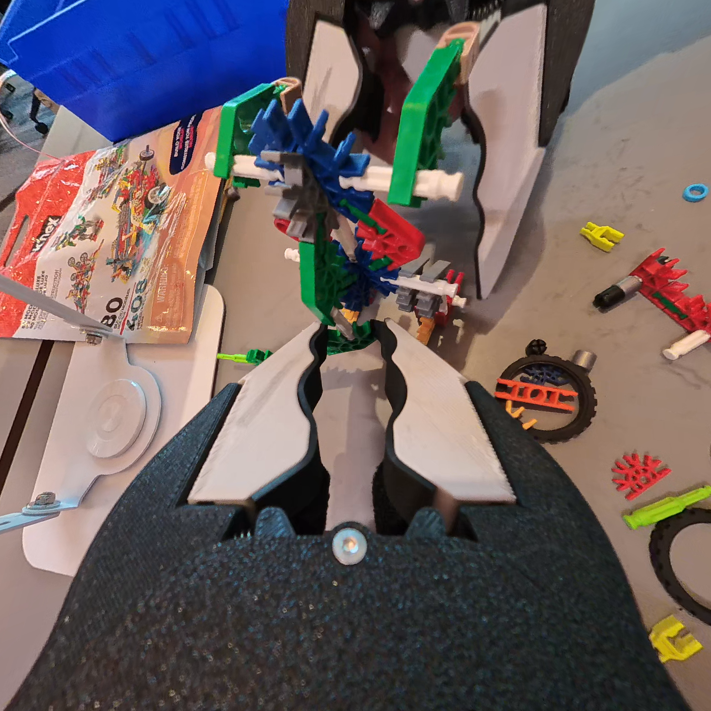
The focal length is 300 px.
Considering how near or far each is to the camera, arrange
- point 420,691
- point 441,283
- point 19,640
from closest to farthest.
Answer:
point 420,691 → point 441,283 → point 19,640

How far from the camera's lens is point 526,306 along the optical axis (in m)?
0.18

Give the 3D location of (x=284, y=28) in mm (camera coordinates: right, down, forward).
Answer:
(-60, -277, 253)

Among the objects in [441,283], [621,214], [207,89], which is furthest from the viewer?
[207,89]

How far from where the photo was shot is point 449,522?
0.06 m

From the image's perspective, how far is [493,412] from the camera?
0.08m

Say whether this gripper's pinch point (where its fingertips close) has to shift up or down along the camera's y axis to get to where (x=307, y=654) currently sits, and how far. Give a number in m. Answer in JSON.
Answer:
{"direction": "down", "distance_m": 0.056}

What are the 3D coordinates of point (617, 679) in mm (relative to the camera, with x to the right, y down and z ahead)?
(33, 41, 38)

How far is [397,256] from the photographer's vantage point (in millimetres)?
108

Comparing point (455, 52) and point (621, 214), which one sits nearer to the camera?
point (455, 52)

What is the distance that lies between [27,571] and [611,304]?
0.45 meters

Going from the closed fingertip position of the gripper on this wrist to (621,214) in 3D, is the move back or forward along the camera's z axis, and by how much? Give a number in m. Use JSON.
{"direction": "forward", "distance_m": 0.022}

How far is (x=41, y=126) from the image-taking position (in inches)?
81.60

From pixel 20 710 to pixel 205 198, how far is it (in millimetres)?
297

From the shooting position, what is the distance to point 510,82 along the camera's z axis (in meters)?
0.11

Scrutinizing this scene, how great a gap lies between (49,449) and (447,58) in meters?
0.38

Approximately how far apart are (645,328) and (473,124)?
13.6 centimetres

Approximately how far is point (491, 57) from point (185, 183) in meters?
0.27

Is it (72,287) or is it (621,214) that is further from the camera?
(72,287)

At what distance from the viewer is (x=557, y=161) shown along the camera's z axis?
0.19 metres

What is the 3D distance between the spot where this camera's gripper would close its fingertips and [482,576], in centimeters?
11.8

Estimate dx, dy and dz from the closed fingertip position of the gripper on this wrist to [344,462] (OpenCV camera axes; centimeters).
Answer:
(-0.7, 8.2, 3.3)

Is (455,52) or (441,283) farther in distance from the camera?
(441,283)

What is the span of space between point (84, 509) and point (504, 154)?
35.3 centimetres

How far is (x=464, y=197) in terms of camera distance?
20.7 cm

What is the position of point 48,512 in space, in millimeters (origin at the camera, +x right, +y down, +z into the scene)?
(-219, 112, 213)

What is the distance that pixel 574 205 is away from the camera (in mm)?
183
